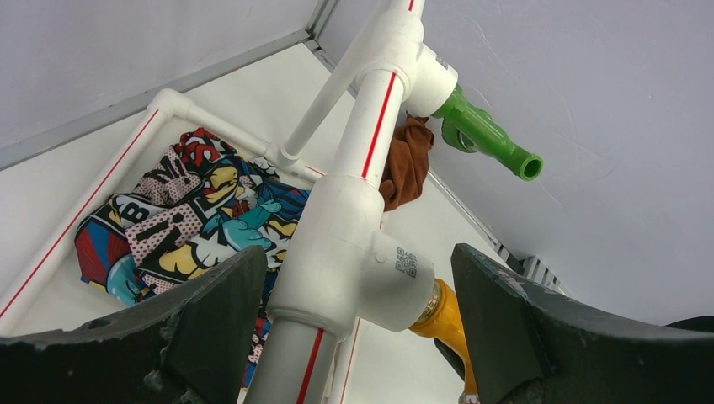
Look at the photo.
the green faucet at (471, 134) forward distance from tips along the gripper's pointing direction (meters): 0.12
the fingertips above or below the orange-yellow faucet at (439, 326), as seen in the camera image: above
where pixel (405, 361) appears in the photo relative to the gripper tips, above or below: below
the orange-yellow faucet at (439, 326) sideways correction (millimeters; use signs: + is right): +37
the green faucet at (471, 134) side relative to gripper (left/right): right
